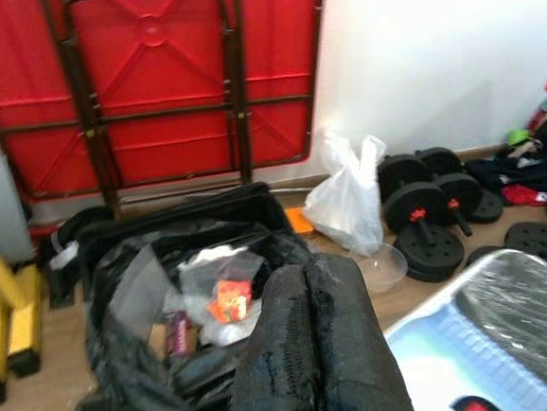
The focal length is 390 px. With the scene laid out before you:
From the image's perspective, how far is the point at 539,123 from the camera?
146.8 cm

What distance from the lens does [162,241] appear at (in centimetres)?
85.5

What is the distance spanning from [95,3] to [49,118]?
30.1cm

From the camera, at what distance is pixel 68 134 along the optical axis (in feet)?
3.23

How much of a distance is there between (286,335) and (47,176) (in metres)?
1.15

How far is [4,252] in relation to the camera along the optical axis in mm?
923

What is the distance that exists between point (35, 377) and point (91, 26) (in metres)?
0.82

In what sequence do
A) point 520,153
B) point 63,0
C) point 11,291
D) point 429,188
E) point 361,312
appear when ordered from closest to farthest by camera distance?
1. point 361,312
2. point 63,0
3. point 11,291
4. point 429,188
5. point 520,153

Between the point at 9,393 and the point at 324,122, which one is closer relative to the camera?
the point at 9,393

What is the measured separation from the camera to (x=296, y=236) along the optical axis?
34.66 inches

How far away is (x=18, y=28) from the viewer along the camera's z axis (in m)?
0.83

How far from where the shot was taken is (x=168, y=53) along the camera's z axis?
0.93 metres

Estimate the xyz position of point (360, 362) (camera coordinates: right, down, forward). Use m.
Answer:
(0.014, 0.026, 0.063)

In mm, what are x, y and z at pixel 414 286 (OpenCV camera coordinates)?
(409, 234, 1093)

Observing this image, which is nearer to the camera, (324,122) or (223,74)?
(223,74)

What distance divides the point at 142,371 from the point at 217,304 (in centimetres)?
22.2

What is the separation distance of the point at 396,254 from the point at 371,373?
3.719 feet

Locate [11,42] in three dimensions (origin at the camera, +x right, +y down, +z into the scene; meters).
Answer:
(-0.558, -0.349, 0.839)

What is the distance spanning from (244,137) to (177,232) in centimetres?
34.7

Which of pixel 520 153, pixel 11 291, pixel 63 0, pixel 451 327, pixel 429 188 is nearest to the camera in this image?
pixel 451 327

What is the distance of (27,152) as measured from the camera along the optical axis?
3.236ft

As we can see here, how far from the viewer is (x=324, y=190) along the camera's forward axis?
118.6 centimetres

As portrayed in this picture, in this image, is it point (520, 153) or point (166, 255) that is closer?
point (166, 255)
